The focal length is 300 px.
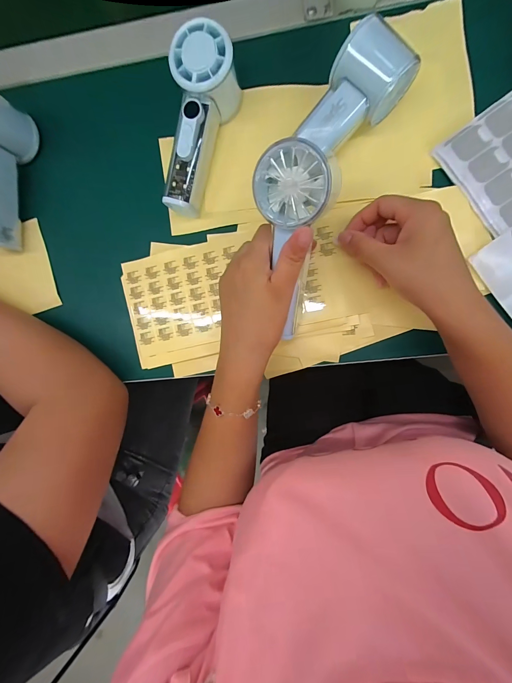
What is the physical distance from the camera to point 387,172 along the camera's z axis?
301 mm

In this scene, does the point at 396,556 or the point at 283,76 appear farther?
the point at 283,76

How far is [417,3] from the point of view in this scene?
29.1 centimetres

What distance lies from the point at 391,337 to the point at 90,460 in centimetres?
30.5

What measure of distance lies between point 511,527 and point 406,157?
0.317 meters

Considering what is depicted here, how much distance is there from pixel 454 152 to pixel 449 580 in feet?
1.141

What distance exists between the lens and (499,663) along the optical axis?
13.5 cm

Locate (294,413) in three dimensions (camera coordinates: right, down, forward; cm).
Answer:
(6.8, 12.8, 52.6)

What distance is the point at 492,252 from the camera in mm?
283

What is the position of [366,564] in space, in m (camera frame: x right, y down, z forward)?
(0.069, 0.139, 0.186)

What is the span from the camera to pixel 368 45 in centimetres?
24.8

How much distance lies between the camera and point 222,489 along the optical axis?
292 millimetres

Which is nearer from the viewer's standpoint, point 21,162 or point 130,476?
point 21,162

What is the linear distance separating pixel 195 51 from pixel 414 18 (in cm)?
22.1

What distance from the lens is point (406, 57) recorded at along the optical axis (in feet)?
0.811

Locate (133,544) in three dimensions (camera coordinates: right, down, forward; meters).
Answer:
(-0.191, 0.315, 0.461)

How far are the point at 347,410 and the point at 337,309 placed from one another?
270 mm

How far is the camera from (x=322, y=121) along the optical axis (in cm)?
27.4

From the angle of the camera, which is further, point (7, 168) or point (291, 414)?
point (291, 414)

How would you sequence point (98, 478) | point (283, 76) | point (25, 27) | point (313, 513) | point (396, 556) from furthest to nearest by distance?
point (25, 27)
point (283, 76)
point (98, 478)
point (313, 513)
point (396, 556)

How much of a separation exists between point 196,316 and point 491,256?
29.5 centimetres

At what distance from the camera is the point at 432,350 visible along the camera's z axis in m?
0.296

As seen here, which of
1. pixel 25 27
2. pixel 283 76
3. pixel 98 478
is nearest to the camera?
pixel 98 478
